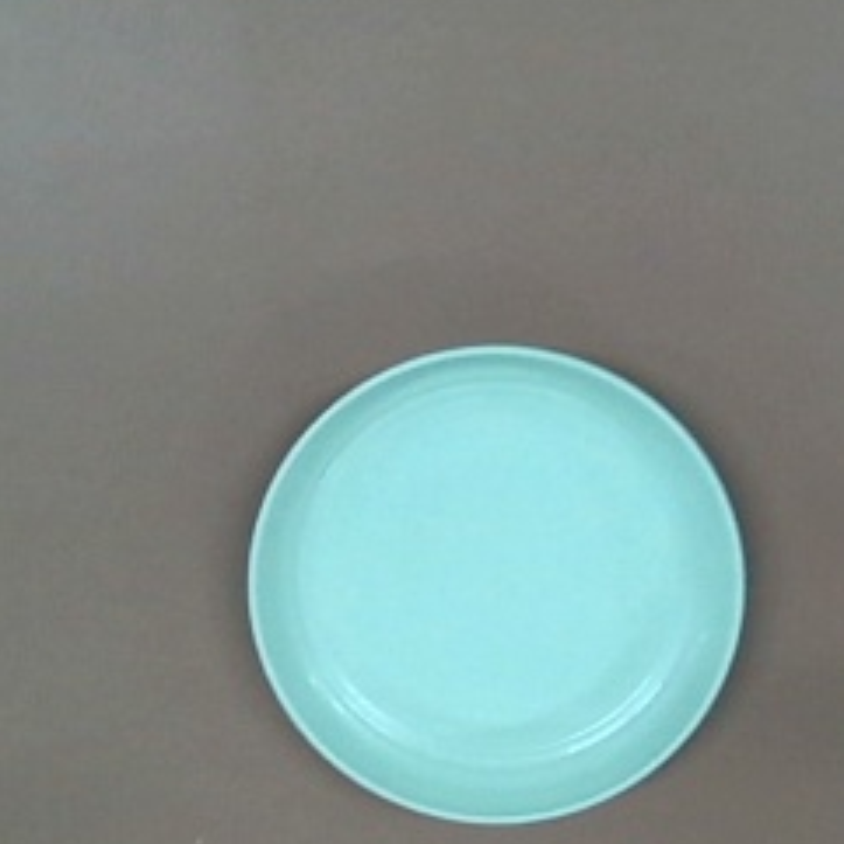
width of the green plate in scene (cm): 19.9
